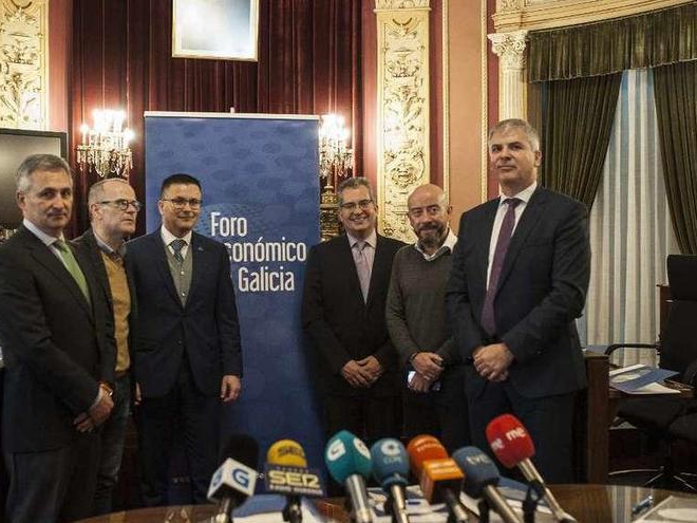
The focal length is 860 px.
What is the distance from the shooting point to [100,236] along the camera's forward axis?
315cm

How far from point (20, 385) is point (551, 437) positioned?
5.38ft

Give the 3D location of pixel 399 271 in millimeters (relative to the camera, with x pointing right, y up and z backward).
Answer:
(206, -38, -3487)

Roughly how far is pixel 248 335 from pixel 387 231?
13.6ft

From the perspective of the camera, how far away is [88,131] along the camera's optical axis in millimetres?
7357

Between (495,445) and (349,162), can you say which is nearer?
(495,445)

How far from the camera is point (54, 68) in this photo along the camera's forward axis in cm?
719

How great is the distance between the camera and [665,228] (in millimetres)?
7164

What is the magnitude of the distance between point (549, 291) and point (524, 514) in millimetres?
1392

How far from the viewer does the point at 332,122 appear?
7869mm

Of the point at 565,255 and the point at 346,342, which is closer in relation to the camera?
the point at 565,255

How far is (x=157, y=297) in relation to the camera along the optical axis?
3269 millimetres

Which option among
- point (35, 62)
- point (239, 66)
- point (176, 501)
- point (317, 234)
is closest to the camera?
point (176, 501)

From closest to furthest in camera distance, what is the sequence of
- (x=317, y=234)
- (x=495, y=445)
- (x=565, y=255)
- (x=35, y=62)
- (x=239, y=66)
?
(x=495, y=445)
(x=565, y=255)
(x=317, y=234)
(x=35, y=62)
(x=239, y=66)

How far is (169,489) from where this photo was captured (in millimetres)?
3304

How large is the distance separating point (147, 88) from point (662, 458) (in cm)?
553

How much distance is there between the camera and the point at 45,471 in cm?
249

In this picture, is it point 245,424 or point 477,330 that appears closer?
point 477,330

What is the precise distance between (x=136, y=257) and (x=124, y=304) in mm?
264

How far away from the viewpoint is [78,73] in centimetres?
762

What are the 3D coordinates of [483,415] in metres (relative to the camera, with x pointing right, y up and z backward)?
(0.45, -0.51, -2.88)

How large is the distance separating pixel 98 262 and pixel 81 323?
0.44m

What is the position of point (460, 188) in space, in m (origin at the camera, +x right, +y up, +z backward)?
(1.03, 0.67, -7.93)
